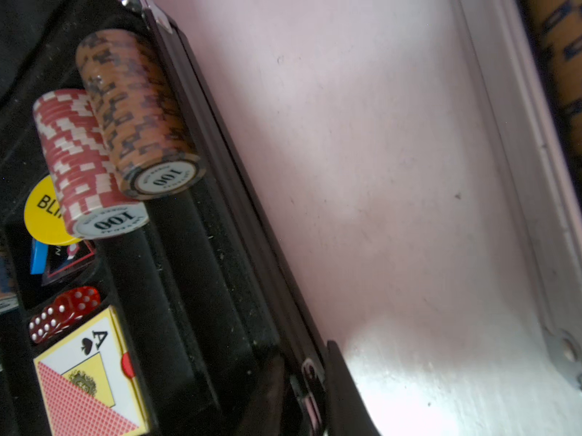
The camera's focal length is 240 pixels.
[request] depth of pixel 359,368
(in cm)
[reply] 11.5 cm
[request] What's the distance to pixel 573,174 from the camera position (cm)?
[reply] 6.2 cm
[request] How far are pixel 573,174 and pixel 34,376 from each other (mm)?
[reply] 306 mm
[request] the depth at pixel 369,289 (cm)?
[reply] 11.3 cm
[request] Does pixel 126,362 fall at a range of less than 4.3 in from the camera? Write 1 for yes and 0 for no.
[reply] 0
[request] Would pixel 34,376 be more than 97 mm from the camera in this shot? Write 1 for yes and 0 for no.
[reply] 1
